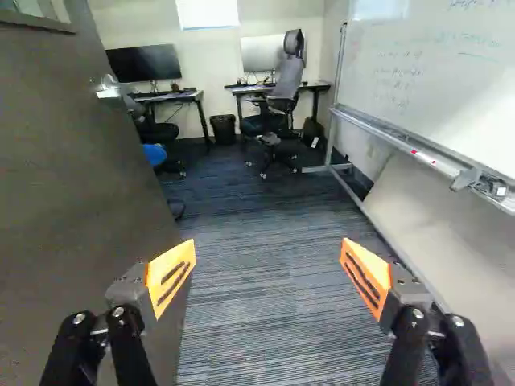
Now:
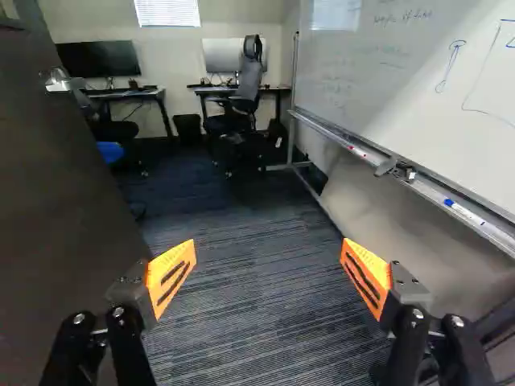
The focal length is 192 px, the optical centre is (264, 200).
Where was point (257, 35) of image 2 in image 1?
[299, 30]
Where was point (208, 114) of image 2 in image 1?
[244, 114]
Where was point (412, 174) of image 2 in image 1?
[501, 189]
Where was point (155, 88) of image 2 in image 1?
[194, 90]
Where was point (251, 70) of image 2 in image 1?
[290, 67]
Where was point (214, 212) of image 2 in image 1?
[248, 215]
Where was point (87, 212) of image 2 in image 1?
[132, 220]
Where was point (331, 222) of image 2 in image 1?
[377, 233]
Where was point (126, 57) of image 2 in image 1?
[169, 61]
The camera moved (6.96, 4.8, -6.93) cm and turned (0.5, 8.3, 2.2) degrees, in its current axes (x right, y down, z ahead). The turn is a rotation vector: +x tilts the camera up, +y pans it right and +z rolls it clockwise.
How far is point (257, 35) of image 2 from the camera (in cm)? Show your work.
Match in image 1: (299, 30)
Lens distortion: small
Without the rotation = (299, 30) rotated by (-0.5, -8.3, -2.2) degrees = (264, 35)
Disparity in x = 264 - 257 = 7 px, too small to triangulate
Depth ~ 169.8 cm
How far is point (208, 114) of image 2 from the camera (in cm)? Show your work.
Match in image 1: (244, 114)
Lens distortion: small
Without the rotation = (244, 114) rotated by (-0.5, -8.3, -2.2) degrees = (212, 115)
Disparity in x = 212 - 208 = 4 px, too small to triangulate
Depth ~ 294.6 cm
